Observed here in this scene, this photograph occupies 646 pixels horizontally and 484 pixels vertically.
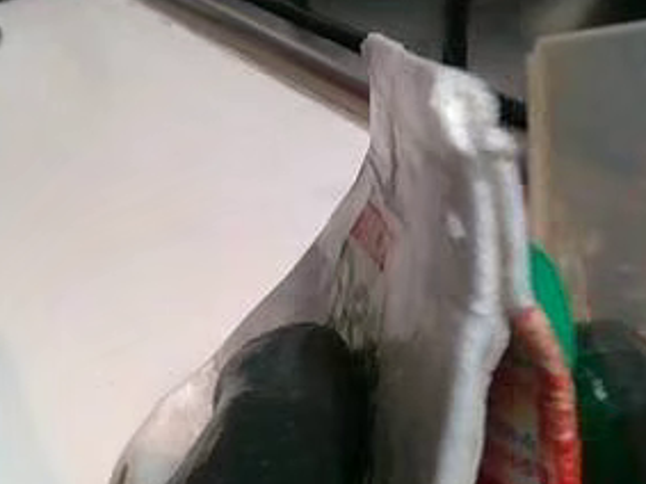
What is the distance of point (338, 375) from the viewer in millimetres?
79

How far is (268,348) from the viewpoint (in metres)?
0.085

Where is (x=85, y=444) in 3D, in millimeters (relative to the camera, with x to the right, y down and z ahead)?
(-52, 45, 208)

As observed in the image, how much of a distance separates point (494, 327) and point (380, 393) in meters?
0.018

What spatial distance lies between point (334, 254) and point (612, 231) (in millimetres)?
74

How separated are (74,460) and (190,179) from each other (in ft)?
0.404

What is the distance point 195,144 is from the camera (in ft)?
1.067

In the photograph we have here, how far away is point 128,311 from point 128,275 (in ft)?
0.060

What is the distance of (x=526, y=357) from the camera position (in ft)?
0.216

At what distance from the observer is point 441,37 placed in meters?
0.316

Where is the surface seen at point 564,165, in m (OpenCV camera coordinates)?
(0.046, -0.014, 0.177)

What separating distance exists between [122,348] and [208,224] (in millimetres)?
58

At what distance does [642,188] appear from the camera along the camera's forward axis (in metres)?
0.166

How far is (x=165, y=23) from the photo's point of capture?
1.369 feet

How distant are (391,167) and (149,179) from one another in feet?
0.773

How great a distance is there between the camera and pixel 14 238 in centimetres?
29.1

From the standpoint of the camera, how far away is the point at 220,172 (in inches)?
12.12

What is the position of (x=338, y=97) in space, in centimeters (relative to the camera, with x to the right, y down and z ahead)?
(0.5, -5.1, 33.4)
